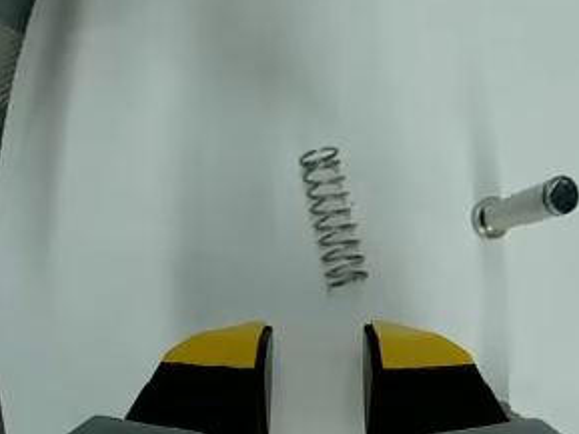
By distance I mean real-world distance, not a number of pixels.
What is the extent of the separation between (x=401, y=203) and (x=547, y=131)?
0.077m

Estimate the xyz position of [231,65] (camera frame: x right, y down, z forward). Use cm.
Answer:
(-2.5, -6.5, 17.4)

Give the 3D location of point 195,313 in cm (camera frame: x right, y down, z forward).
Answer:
(-3.6, 3.8, 16.1)

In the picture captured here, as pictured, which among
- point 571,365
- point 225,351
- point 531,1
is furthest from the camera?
point 531,1

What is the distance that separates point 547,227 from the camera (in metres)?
0.156

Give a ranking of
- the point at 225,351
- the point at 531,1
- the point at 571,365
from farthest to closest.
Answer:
the point at 531,1 > the point at 571,365 > the point at 225,351

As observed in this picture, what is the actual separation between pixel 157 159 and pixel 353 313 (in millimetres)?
100

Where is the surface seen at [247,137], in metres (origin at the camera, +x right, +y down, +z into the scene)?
(-0.017, -0.032, 0.169)

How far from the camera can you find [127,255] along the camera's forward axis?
0.543ft

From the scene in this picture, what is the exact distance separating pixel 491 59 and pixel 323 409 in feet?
0.541

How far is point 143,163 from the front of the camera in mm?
170

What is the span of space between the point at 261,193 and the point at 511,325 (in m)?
0.114

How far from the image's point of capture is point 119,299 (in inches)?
6.43

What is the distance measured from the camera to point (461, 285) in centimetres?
15.6

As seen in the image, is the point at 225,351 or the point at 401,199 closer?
the point at 225,351

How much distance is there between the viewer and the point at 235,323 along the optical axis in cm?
16.0

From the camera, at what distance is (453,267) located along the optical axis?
0.157m

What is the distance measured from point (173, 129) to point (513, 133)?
14.5 centimetres

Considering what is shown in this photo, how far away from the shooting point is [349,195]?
6.43 inches

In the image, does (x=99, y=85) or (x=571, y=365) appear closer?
(x=571, y=365)

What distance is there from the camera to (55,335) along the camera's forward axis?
0.163 m

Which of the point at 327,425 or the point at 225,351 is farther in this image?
the point at 327,425

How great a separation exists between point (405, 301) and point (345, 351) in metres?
0.029
